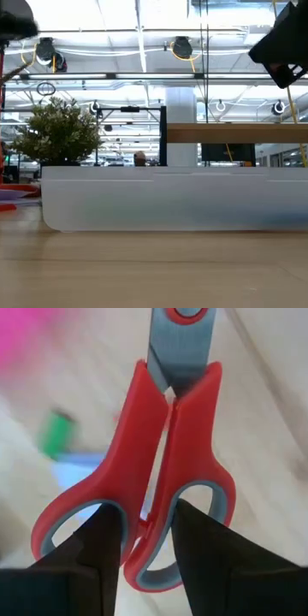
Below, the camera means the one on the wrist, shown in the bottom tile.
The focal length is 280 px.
Find which of the point at (140, 554) and the point at (199, 487) lies farther from the camera. Answer: the point at (199, 487)
Could you estimate how far the point at (289, 473) is from the camera (inches)? A rough figure will do. Spell it out. Answer: eight inches
Camera-wise, the point at (227, 558) or the point at (39, 363), which is closer? Answer: the point at (227, 558)
Is the distance from the camera to the point at (5, 377) greater than the distance to the point at (227, 516)? Answer yes or no. Answer: yes
Quick check: how far is the point at (227, 558) from the point at (199, 487) (inches)? A rough figure will do. Spell it out. Answer: six inches
